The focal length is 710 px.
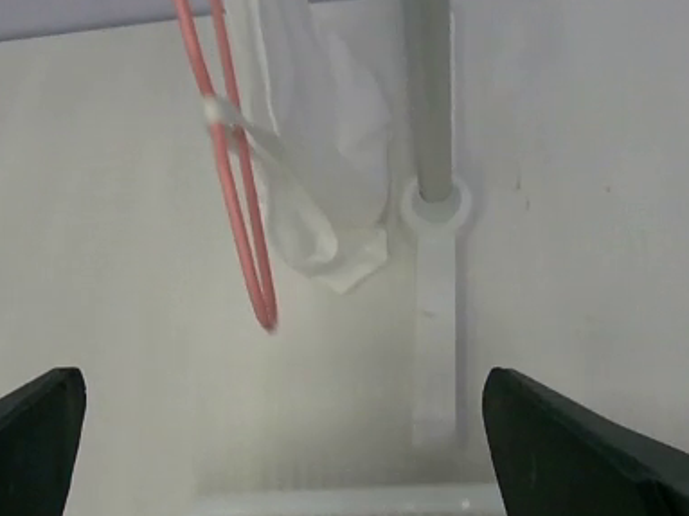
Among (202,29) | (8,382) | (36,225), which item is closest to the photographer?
(8,382)

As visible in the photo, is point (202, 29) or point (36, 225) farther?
point (202, 29)

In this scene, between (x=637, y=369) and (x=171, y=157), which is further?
(x=171, y=157)

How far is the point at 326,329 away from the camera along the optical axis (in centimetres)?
53.8

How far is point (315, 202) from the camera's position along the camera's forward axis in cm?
36.8

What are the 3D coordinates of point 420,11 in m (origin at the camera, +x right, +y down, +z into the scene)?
(0.036, -0.118, 0.345)

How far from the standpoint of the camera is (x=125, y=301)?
0.56 meters

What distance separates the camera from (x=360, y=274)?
0.55 m

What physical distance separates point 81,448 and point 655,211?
0.47 meters

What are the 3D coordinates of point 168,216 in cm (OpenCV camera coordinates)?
(-15.0, -3.5, 59.0)

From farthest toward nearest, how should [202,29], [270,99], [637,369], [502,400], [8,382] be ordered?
[202,29]
[8,382]
[637,369]
[270,99]
[502,400]

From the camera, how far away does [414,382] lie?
0.50m

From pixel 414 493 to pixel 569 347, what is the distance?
0.613ft

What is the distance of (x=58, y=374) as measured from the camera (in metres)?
0.13

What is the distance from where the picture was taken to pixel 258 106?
0.34m

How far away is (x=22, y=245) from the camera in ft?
1.95

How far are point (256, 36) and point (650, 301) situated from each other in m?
0.34

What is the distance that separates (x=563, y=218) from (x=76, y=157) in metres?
0.42

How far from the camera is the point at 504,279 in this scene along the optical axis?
0.54 m

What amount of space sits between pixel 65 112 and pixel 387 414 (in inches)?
16.02

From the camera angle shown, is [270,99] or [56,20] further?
[56,20]

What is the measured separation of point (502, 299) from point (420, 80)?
8.03 inches

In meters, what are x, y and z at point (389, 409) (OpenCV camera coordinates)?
(0.032, 0.110, 0.510)
